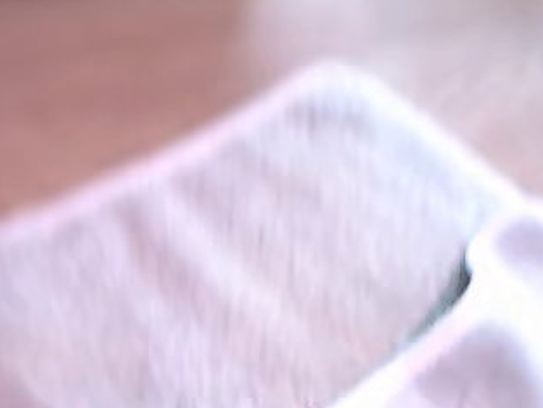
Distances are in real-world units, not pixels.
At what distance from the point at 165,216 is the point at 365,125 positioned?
134 millimetres

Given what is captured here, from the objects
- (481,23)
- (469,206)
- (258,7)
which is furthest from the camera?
(481,23)

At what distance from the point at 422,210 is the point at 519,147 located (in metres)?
0.097

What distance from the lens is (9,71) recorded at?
0.355 m

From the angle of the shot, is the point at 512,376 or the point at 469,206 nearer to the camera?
the point at 512,376

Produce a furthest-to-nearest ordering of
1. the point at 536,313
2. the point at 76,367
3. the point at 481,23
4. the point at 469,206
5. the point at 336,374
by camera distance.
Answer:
the point at 481,23, the point at 469,206, the point at 536,313, the point at 336,374, the point at 76,367

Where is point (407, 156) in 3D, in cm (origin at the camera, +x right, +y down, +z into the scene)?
(7.0, -2.4, 40.4)

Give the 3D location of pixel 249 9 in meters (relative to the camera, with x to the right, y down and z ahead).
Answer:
(-0.012, -0.107, 0.445)

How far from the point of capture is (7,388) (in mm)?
256

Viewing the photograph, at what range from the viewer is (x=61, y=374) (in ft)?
0.869

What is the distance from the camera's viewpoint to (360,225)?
0.360 m

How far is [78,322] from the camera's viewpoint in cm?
28.1

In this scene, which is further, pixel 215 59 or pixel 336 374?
pixel 215 59

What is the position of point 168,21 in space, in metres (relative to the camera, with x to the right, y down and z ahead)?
(-0.053, -0.094, 0.415)

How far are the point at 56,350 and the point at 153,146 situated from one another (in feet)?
0.380

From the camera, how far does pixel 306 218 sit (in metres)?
0.352

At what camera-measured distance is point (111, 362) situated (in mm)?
273

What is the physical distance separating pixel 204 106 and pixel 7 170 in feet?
0.338

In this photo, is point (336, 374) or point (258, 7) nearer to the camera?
point (336, 374)

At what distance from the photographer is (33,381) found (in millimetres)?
260

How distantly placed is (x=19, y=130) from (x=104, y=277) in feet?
0.267

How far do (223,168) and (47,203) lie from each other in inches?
3.22

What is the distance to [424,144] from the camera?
0.416m
